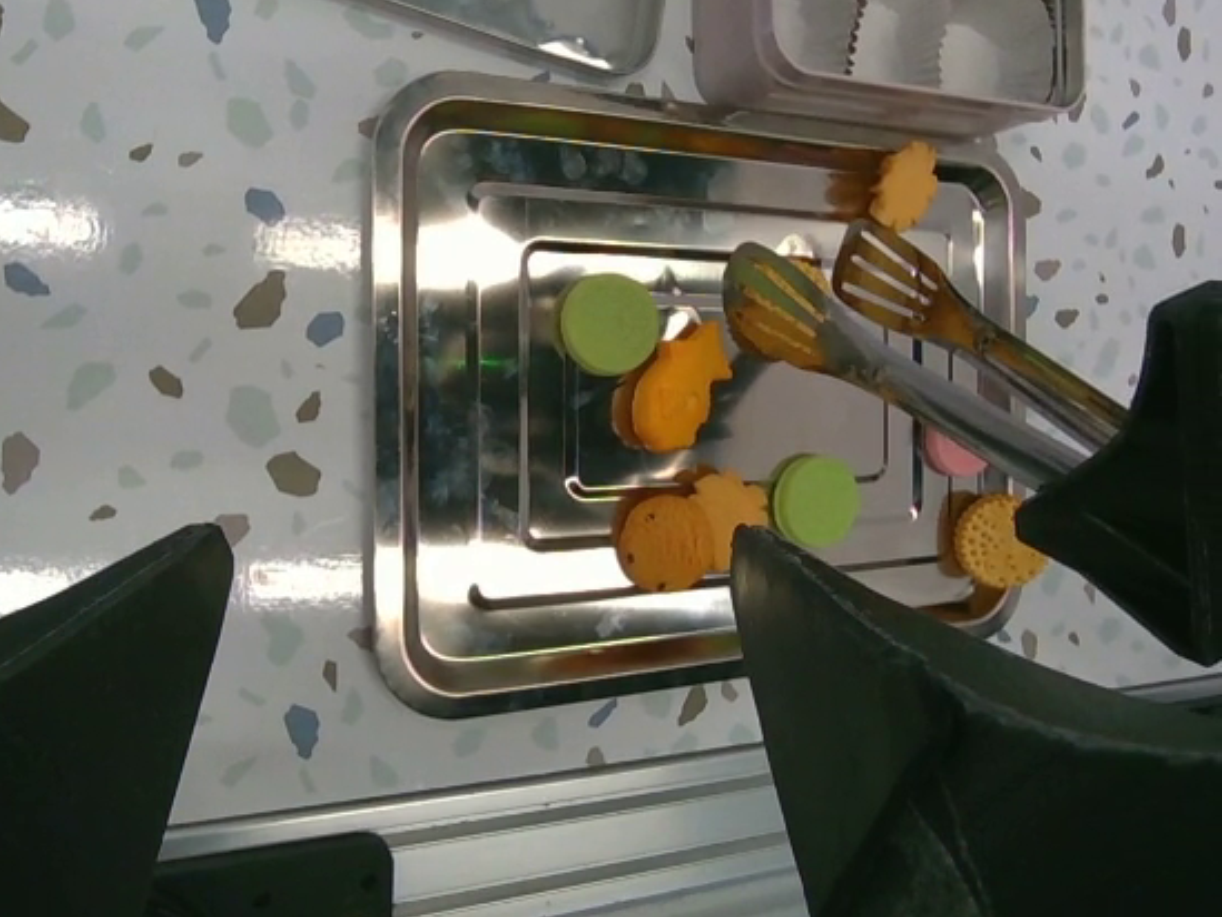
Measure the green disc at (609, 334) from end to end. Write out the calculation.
Physical size ≈ 4.3 cm
Edge pixels: (609, 274), (609, 375)
Size in pixels = 375 - 274 = 101 px
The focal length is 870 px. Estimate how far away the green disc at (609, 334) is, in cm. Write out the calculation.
Depth = focal length × physical size / size in pixels = 870 × 4.3 / 101 = 37.0 cm
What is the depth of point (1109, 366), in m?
0.50
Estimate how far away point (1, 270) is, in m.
0.29
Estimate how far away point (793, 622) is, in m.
0.11
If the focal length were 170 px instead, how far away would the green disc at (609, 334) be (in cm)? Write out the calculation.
Depth = focal length × physical size / size in pixels = 170 × 4.3 / 101 = 7.2 cm
